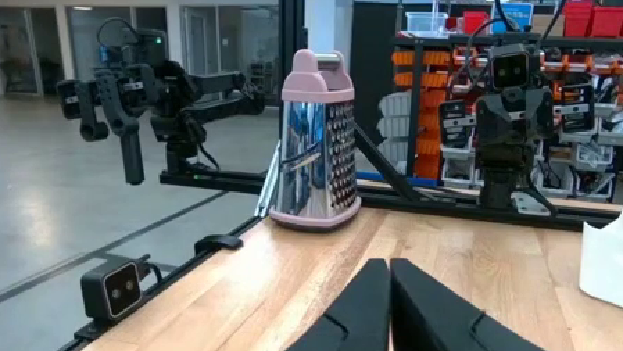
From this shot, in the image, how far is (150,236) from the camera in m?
2.817

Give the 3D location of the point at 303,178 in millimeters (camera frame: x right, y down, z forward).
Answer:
(-11, 5, 658)

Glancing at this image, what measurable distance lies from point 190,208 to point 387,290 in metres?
3.346

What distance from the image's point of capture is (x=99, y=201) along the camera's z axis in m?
3.387

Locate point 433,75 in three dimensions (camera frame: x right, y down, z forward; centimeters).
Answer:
(70.7, -57.3, 257.3)

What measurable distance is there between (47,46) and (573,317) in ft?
20.243

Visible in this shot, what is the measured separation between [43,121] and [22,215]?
3.143 meters

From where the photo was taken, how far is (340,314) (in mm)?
73

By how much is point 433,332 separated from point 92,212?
11.363ft

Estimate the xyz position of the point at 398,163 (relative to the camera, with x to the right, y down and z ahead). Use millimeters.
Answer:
(570, -78, 2887)

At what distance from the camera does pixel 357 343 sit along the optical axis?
6.2 cm

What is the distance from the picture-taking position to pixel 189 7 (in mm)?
5235

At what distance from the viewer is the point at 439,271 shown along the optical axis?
1.784 feet

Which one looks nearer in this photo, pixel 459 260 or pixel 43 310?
pixel 459 260

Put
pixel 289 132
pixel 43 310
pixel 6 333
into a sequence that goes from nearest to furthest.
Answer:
pixel 289 132
pixel 6 333
pixel 43 310

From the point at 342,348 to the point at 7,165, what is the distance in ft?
16.291

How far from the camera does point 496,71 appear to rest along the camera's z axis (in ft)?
1.874

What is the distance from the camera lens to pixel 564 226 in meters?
0.678

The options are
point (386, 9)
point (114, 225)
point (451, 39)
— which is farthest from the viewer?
point (386, 9)

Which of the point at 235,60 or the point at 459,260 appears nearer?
the point at 459,260

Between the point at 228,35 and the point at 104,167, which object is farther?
the point at 228,35

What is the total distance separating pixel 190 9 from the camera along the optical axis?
523.9 centimetres

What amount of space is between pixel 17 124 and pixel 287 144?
6.185 m
